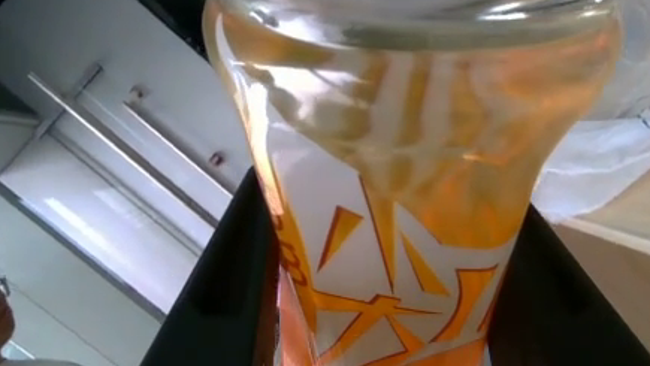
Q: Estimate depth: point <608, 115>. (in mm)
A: approx. 490 millimeters
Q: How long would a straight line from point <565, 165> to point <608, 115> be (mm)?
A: approx. 96 millimeters
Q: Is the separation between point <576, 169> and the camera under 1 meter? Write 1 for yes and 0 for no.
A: 1
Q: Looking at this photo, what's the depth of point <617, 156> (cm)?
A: approx. 39.7 centimeters
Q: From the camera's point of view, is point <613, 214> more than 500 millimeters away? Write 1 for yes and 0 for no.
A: 0
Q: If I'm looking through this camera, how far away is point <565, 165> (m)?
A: approx. 0.445 meters
